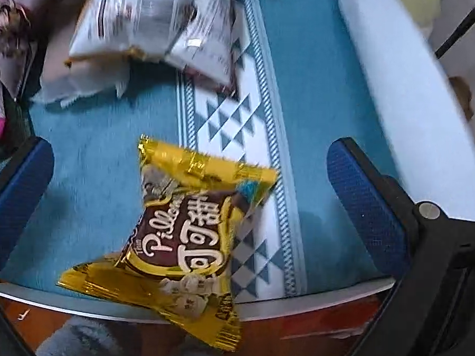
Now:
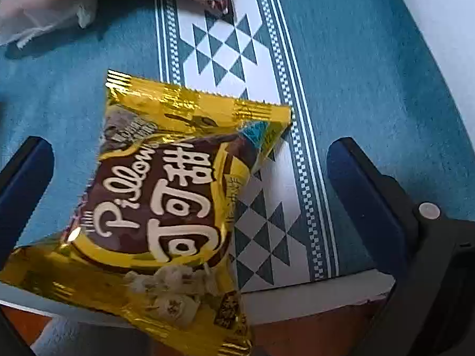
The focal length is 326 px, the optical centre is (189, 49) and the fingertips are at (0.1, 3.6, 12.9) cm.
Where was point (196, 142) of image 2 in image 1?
[209, 195]
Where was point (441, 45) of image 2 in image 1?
[397, 134]
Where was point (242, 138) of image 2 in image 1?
[240, 193]
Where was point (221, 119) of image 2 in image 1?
[225, 178]
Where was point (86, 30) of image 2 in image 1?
[120, 99]
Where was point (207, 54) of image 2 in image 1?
[216, 125]
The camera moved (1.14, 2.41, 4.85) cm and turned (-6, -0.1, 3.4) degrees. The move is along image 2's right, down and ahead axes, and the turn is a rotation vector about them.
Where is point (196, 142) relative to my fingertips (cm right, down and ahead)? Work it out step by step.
In image 1: (209, 195)
Lens distortion: too large to triangulate
Depth ~ 10.9 cm
Right of the camera = (x - centre x) * depth / focal length = (196 - 189) * 10.9 / 326 = 0.2 cm
Down from the camera = (y - centre y) * depth / focal length = (142 - 49) * 10.9 / 326 = 3.1 cm
Offset = (right, down, depth) - fingertips = (0.2, 3.1, 10.9) - (0.1, 3.6, 12.9) = (0.1, -0.5, -2.0) cm
Would the fingertips close on that exact spot? yes
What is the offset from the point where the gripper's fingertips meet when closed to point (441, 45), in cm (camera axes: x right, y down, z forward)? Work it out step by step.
In image 1: (397, 134)
Lens distortion: too large to triangulate
Depth ~ 11.2 cm
Right of the camera ~ 11.2 cm
Down from the camera ~ -0.2 cm
Offset = (right, down, depth) - fingertips = (11.2, -0.2, 11.2) - (0.1, 3.6, 12.9) = (11.1, -3.8, -1.7) cm
Would the fingertips close on that exact spot? no
